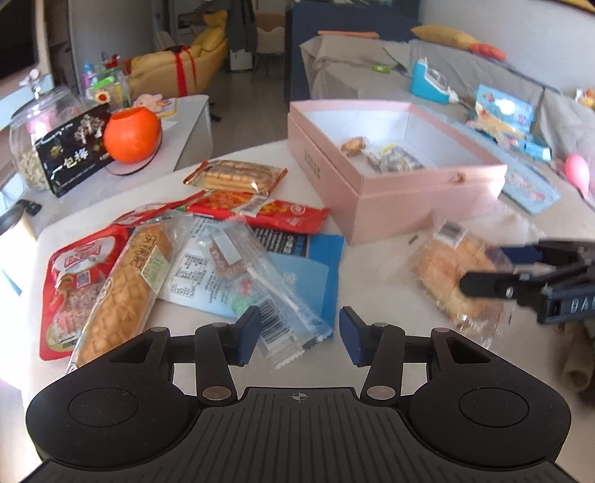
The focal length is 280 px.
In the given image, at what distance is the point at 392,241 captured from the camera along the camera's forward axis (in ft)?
0.789

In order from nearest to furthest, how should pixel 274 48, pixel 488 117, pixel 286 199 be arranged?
pixel 286 199, pixel 488 117, pixel 274 48

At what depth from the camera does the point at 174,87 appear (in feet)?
4.834

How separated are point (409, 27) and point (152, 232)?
7.196 feet

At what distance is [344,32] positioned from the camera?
1.442 meters

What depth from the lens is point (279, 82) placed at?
2.791m

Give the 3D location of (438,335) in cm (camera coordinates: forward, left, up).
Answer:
(8.6, -5.0, -3.2)

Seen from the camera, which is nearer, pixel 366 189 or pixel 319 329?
pixel 319 329

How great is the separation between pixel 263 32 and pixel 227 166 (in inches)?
118.30

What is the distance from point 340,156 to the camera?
0.224 m

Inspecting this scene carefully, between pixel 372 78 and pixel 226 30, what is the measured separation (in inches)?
42.11

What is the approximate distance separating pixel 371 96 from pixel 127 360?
3.851 ft

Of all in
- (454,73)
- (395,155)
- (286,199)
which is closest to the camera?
(286,199)

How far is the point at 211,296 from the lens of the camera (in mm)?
185

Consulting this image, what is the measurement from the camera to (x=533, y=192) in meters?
0.478

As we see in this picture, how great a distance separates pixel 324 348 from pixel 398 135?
0.360 meters

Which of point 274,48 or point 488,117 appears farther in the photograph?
point 274,48

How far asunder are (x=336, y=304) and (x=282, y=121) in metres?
1.917

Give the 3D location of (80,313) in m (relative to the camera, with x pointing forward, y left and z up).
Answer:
(0.159, 0.166, -0.052)

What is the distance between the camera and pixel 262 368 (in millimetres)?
159

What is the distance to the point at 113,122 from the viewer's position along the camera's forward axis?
0.509 metres

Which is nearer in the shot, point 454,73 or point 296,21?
point 454,73

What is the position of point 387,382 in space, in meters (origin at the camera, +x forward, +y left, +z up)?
(0.065, -0.024, -0.036)
